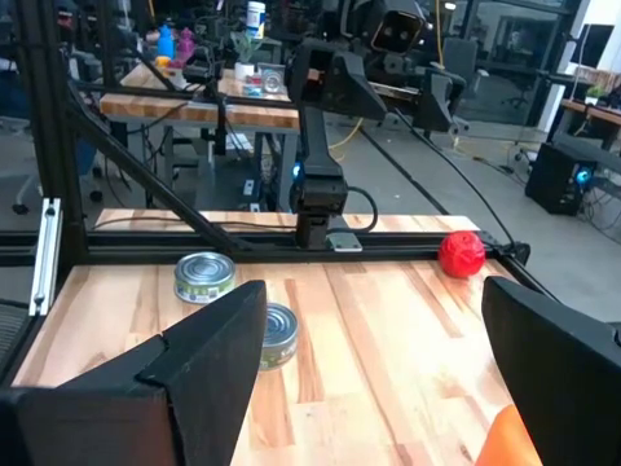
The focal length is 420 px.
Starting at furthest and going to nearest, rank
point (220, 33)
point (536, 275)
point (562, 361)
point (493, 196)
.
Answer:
point (493, 196), point (536, 275), point (220, 33), point (562, 361)

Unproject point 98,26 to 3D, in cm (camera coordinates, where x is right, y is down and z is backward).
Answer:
(-68.5, -67.2, -141.5)

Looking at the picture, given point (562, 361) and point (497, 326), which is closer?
point (562, 361)

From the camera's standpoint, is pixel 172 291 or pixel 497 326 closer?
pixel 497 326

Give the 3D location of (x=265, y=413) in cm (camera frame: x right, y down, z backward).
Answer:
(-4.6, 18.9, -44.7)

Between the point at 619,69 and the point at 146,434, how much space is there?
4.712m

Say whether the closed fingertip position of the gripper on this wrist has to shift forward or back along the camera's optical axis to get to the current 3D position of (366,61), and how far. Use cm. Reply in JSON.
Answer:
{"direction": "forward", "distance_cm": 31.1}

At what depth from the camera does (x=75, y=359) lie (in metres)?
0.489

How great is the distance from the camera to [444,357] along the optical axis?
0.545 m

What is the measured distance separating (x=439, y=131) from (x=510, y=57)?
17.777ft

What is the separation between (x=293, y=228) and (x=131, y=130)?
40.54 inches

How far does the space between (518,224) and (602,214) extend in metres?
0.847

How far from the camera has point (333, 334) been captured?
563 millimetres

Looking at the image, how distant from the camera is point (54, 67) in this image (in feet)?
1.690

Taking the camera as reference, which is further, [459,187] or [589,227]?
[459,187]

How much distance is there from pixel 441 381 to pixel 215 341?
1.628 ft

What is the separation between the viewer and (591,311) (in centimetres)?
215.3

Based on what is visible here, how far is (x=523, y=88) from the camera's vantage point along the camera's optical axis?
5.108 metres

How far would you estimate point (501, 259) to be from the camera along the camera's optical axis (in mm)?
776

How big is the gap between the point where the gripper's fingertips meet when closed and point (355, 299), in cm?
54.0

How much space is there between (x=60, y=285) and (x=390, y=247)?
0.514 metres

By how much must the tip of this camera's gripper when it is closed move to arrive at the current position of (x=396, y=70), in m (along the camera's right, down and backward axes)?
(0.070, -0.185, -0.318)

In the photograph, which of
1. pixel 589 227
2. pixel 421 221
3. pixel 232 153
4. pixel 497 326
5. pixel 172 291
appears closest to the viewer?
pixel 497 326

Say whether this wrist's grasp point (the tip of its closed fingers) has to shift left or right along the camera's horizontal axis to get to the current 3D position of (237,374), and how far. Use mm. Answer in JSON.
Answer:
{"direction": "left", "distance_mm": 34}

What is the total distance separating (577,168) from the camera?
3114 millimetres

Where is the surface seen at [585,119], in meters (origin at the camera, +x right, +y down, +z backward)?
(2.305, -0.950, -3.318)

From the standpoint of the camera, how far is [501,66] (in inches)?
193.26
